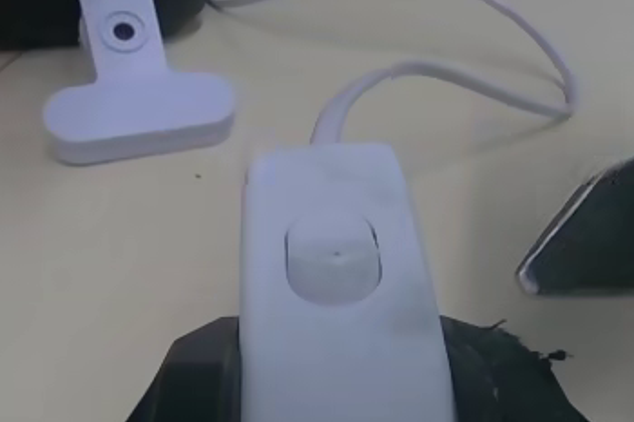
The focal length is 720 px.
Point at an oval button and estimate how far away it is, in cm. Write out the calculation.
Location: (334, 259)
Edges: (287, 260), (379, 260)
Apparent size = 379 − 287 = 92 px
Actual size ≈ 1.1 cm
Distance = focal length × actual size ÷ apparent size = 720 × 1.1 ÷ 92 = 8.6 cm
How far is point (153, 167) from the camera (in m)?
0.278
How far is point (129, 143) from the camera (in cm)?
27.4
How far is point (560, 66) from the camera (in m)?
0.322
